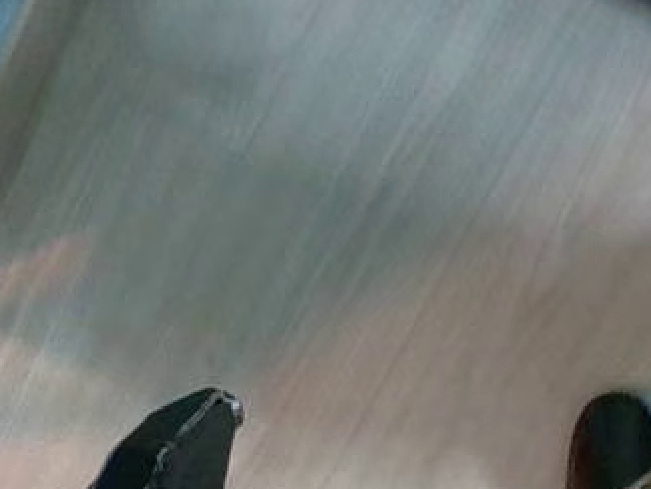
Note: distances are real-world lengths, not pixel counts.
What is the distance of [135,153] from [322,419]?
0.836 ft

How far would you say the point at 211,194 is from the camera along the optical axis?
0.655 m

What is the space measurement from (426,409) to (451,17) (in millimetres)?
297

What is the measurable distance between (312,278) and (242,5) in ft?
0.712

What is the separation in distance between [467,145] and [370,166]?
7.5 centimetres

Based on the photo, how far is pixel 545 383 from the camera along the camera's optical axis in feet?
1.971

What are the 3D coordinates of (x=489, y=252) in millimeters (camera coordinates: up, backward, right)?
(-6, -610, 124)

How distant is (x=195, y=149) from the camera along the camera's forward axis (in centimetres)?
65.8

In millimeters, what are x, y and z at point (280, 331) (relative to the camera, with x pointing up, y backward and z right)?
(-68, -642, -34)

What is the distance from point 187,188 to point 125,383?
0.163 m

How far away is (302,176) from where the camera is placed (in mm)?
640

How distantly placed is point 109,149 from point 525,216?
330 mm

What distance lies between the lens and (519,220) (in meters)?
0.605

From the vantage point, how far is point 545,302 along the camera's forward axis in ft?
1.972

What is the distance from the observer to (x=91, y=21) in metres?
0.659

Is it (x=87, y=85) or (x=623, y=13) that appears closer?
(x=623, y=13)

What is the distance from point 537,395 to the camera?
0.602 meters

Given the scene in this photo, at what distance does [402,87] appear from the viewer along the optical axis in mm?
624

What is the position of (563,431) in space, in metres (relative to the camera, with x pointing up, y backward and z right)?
(-0.142, -0.598, 0.180)
